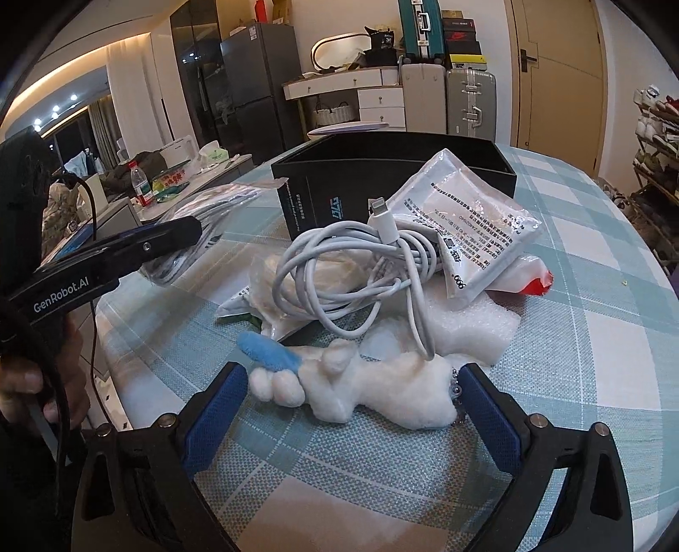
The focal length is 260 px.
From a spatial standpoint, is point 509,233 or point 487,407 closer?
point 487,407

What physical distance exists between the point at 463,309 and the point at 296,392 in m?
0.088

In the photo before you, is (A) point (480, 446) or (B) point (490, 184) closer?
(A) point (480, 446)

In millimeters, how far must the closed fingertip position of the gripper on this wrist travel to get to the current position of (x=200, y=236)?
120

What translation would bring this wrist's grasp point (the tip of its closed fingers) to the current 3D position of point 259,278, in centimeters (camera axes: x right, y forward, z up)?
(-5.1, 0.5, 4.5)

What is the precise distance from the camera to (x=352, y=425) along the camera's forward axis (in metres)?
0.110

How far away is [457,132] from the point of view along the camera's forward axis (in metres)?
1.447

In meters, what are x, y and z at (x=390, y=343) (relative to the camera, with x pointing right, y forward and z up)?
(0.021, 0.140, -0.027)

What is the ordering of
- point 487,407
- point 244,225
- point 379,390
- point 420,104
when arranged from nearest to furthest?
point 487,407 → point 379,390 → point 244,225 → point 420,104

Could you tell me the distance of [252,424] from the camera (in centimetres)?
11.3

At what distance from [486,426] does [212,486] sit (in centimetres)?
12.5

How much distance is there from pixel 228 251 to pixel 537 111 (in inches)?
96.87

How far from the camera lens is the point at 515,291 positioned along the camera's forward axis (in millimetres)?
127

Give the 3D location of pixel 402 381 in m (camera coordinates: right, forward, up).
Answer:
(0.020, 0.102, -0.036)

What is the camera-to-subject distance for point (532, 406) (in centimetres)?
10.0

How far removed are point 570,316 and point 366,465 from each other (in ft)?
0.527

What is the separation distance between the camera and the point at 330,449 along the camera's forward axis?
0.103 meters

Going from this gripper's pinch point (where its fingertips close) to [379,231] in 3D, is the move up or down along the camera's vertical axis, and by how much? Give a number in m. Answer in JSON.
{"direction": "up", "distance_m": 0.065}

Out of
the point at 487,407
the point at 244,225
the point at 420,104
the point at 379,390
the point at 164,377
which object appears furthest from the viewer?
the point at 420,104

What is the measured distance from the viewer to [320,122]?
5.830 ft

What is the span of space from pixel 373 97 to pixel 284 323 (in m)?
1.998

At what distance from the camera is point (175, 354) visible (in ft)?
0.487

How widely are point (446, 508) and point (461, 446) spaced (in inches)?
1.20

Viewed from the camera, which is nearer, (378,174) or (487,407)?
(487,407)

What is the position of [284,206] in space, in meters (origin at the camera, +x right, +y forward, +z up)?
(-0.057, 0.204, 0.073)

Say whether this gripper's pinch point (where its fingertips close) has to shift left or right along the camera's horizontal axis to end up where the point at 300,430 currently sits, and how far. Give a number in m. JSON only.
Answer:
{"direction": "left", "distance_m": 0.026}

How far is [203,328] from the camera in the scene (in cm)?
16.4
